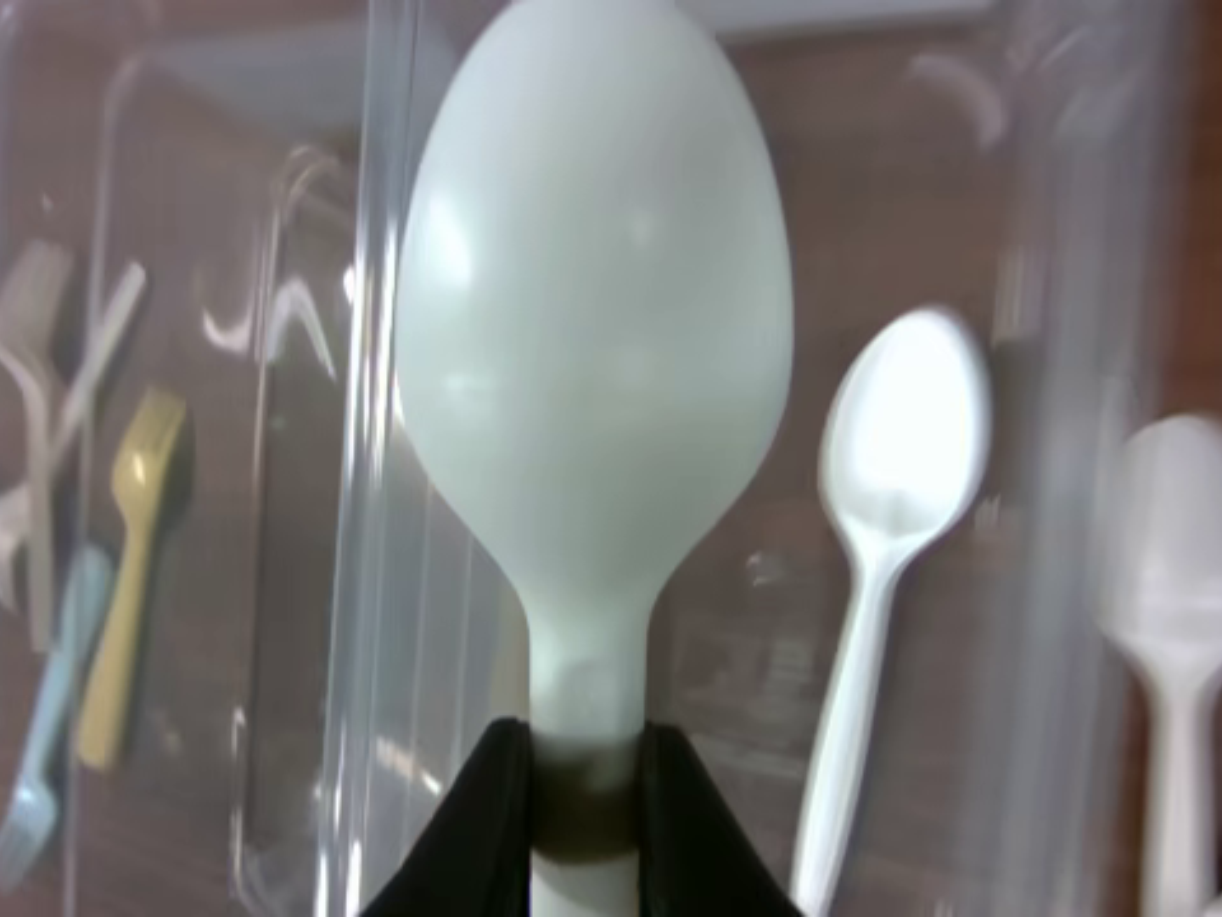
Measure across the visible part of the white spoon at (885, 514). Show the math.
Physical size ≈ 14.4 cm
Opposite edges: (799, 818), (944, 311)
Size in pixels = √((944 − 799)² + (818 − 311)²) = 527 px
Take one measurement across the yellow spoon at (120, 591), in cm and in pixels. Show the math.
Physical size ≈ 15.9 cm
Opposite edges: (86, 764), (160, 391)
Size in pixels = √((160 − 86)² + (764 − 391)²) = 380 px
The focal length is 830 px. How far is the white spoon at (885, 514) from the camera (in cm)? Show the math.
Distance from the camera = focal length × physical size ÷ size in pixels = 830 × 14.4 ÷ 527 = 22.7 cm
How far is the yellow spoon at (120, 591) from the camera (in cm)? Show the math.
Distance from the camera = focal length × physical size ÷ size in pixels = 830 × 15.9 ÷ 380 = 34.7 cm
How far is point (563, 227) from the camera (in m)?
0.089
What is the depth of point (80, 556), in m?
0.342
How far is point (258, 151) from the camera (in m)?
0.307
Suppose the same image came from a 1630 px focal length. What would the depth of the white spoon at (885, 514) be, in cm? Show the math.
Distance from the camera = focal length × physical size ÷ size in pixels = 1630 × 14.4 ÷ 527 = 44.5 cm
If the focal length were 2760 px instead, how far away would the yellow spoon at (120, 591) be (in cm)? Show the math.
Distance from the camera = focal length × physical size ÷ size in pixels = 2760 × 15.9 ÷ 380 = 115.5 cm
